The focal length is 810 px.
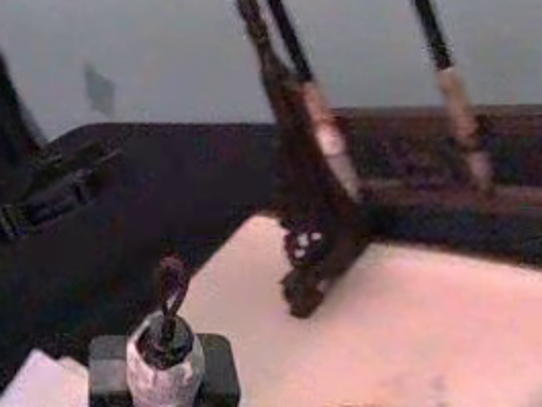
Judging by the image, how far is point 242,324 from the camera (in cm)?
51.5

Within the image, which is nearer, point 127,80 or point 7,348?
point 7,348

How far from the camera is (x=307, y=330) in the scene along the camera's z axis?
48.7 cm

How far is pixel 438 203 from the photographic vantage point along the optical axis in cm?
44.1

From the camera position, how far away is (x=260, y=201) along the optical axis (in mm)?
635

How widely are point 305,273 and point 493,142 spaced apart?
13.9 cm

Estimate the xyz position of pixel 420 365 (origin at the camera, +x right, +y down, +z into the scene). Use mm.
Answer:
(71, 79, 431)

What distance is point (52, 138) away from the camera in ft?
3.580

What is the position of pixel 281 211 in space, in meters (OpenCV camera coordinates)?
(0.005, 0.004, 0.483)

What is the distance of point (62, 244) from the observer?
714 mm

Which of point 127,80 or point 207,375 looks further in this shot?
point 127,80

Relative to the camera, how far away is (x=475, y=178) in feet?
1.348

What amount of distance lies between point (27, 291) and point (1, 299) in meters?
0.027

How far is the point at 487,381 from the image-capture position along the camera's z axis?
1.334ft

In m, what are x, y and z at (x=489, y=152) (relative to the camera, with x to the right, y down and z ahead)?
(0.105, -0.026, 0.418)

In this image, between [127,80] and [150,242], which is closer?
[150,242]

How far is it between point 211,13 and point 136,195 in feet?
0.594

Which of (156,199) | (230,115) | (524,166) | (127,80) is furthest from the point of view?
(127,80)

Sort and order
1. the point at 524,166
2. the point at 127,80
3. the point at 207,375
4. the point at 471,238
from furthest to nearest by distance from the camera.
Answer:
the point at 127,80, the point at 471,238, the point at 524,166, the point at 207,375

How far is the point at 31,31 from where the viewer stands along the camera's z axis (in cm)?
94.9

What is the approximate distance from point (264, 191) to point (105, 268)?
141 mm

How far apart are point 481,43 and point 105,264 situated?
1.071ft

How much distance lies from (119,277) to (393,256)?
0.714 feet
